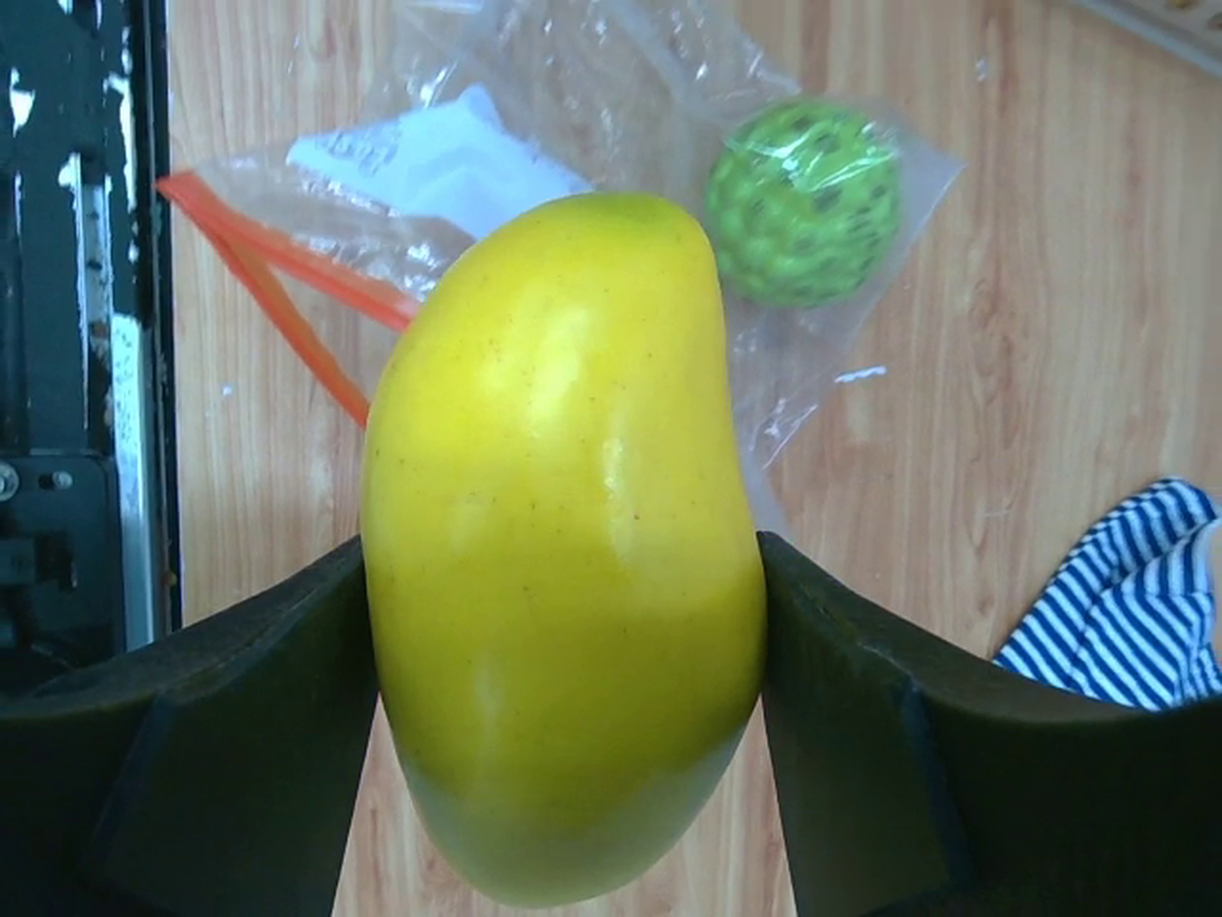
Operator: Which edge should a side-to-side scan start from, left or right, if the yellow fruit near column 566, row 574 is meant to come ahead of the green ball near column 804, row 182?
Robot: left
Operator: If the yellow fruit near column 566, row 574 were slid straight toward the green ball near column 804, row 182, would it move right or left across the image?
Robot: right
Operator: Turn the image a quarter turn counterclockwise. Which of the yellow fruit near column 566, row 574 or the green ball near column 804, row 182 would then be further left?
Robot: the green ball
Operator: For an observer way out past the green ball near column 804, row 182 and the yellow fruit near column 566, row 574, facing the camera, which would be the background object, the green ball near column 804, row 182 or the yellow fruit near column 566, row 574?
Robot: the yellow fruit
